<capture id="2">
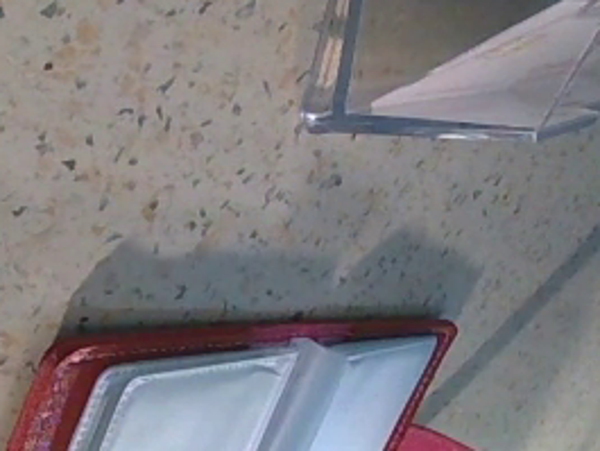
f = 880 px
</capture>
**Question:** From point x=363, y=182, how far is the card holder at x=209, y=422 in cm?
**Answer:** 6.5 centimeters.

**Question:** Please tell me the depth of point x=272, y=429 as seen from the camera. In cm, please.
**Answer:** 21.5 centimeters.

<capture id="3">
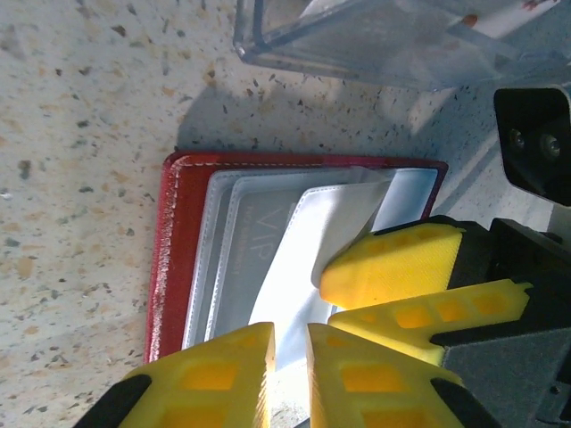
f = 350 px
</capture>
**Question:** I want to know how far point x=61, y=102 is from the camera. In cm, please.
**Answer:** 7.2 centimeters.

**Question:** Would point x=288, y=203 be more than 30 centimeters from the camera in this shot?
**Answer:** No.

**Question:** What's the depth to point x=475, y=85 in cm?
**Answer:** 17.9 centimeters.

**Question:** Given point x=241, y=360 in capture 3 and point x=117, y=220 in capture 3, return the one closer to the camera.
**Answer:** Point x=241, y=360 in capture 3.

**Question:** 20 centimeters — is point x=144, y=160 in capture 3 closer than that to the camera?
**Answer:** Yes.

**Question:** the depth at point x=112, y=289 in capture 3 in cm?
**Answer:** 10.0 centimeters.

